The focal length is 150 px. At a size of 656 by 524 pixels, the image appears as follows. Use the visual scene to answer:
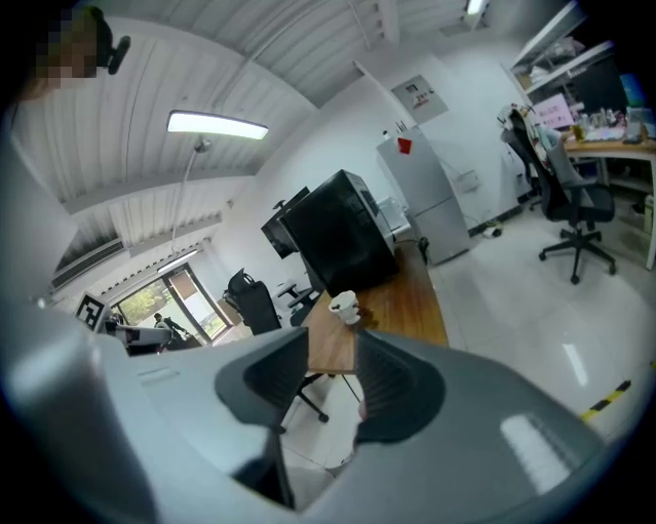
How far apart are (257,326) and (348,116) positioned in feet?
8.908

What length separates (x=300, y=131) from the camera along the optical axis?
198.1 centimetres

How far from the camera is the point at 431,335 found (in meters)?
0.299

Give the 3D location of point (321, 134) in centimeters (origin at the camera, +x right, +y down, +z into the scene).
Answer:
(-9.7, -187.8, 187.9)

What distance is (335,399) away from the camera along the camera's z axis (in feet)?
3.047

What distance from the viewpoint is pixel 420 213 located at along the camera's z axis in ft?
4.739

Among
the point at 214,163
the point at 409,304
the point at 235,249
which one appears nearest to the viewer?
the point at 409,304

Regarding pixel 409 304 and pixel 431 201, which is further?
pixel 431 201

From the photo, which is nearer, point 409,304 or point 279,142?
point 409,304

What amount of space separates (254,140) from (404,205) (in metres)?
2.435

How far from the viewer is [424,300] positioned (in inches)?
16.01

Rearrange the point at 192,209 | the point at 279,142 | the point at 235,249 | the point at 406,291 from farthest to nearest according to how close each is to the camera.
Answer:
1. the point at 235,249
2. the point at 192,209
3. the point at 279,142
4. the point at 406,291

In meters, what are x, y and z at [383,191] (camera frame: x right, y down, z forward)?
(0.752, -0.959, 1.907)

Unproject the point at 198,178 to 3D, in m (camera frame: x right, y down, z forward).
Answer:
(-1.945, -1.227, 1.736)

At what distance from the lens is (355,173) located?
194.9cm

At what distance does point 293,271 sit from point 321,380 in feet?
7.652

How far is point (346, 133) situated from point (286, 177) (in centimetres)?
121.1

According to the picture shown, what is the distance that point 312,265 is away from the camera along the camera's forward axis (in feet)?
2.391

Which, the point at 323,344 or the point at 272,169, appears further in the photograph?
the point at 272,169

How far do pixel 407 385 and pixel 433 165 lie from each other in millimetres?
1841

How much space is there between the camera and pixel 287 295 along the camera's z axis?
124.31 inches

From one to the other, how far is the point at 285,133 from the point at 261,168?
823mm

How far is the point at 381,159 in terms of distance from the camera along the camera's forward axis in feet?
4.650
